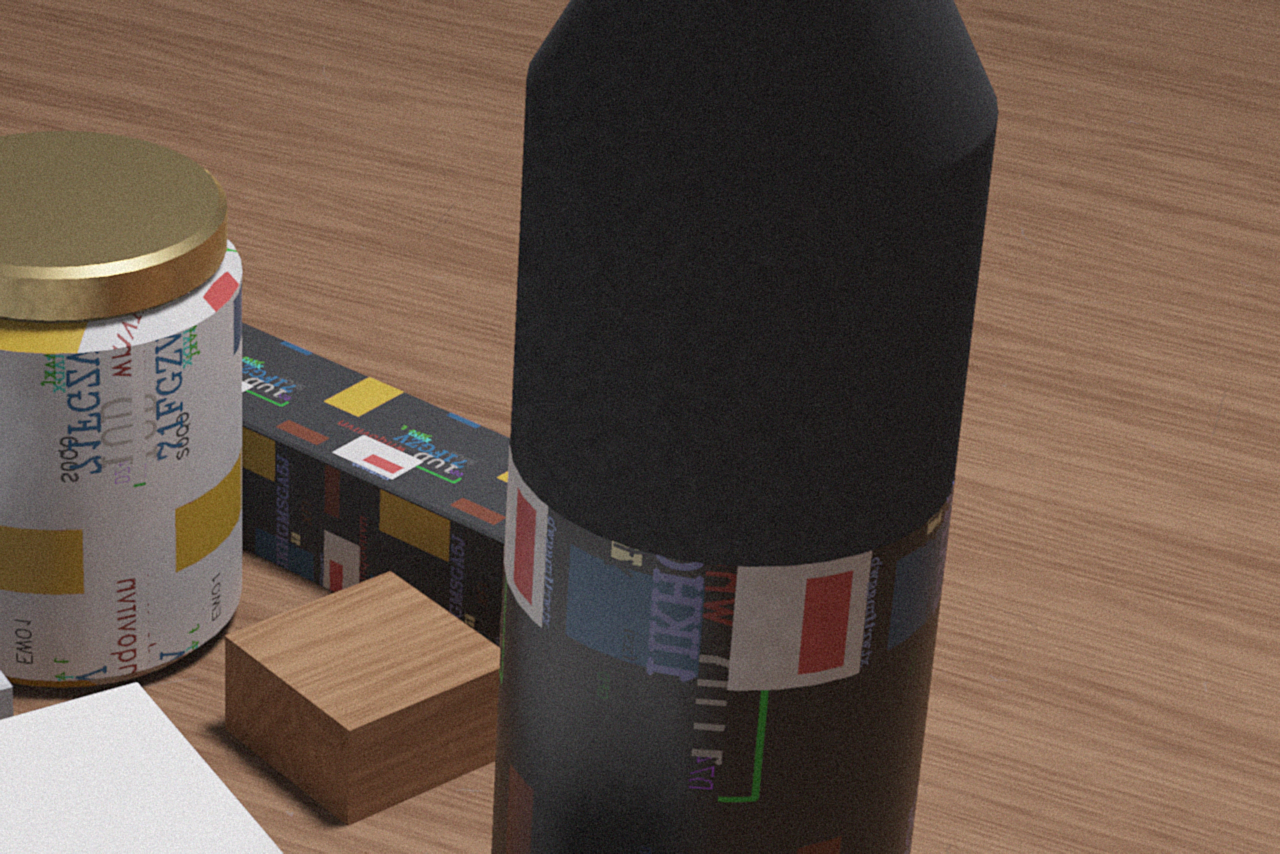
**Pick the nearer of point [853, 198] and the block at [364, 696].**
point [853, 198]

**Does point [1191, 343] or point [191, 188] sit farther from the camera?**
point [1191, 343]

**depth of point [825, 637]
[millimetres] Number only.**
636

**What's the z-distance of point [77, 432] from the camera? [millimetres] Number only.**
809

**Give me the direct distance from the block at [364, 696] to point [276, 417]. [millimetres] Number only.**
118

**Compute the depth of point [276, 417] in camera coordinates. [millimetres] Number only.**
897

